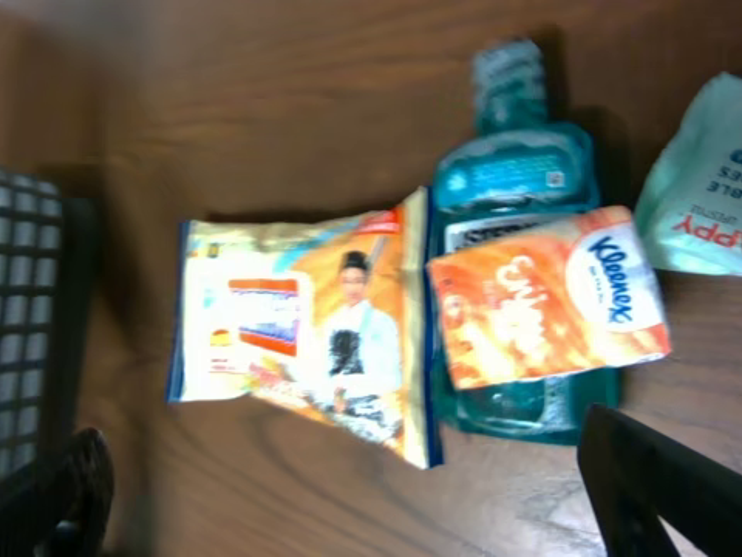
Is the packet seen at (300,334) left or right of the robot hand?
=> left
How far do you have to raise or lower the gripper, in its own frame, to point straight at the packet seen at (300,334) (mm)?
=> down by 65
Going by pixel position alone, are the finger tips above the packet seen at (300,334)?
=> no
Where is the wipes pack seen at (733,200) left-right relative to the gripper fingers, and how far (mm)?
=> right by 134
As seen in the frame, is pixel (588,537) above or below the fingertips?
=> below
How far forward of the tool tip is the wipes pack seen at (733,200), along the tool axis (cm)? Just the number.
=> 8.9
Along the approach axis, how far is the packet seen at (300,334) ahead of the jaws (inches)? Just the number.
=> 6.0
